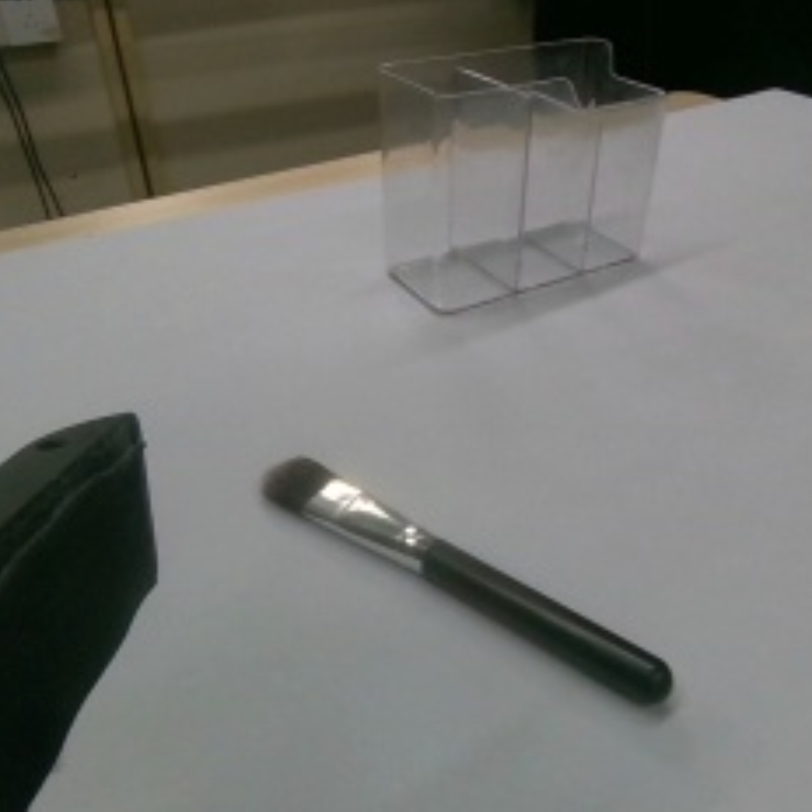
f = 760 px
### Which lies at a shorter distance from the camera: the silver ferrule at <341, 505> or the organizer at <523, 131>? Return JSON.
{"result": "silver ferrule"}

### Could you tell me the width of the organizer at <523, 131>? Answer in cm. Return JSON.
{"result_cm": 13.2}

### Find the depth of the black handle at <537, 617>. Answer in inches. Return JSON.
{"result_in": 8.1}

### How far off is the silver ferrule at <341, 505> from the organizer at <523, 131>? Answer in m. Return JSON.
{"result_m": 0.175}

